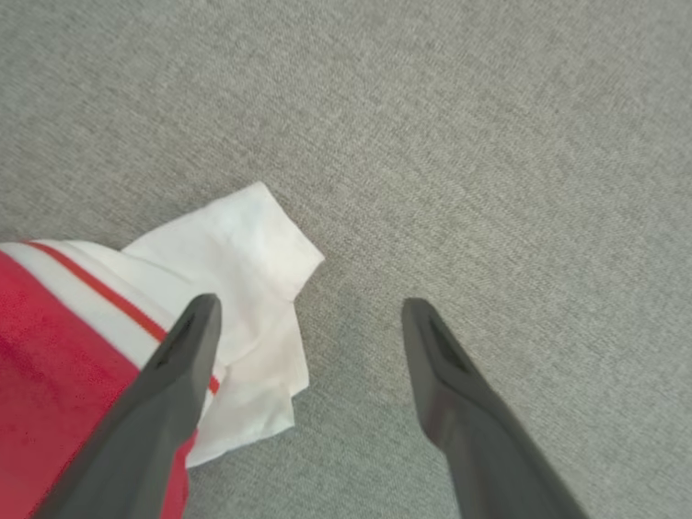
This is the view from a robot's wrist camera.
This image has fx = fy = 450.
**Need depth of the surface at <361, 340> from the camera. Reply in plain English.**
Looking through the camera, the surface at <361, 340> is about 15.3 cm away.

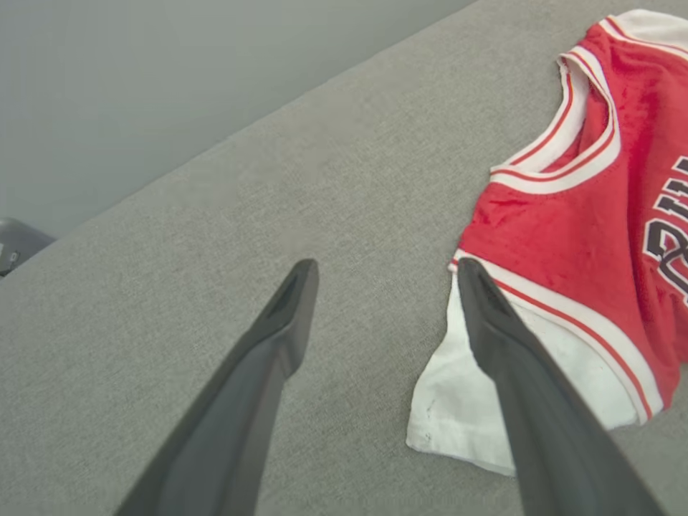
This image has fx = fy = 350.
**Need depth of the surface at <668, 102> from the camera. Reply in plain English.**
Looking through the camera, the surface at <668, 102> is about 23.0 cm away.

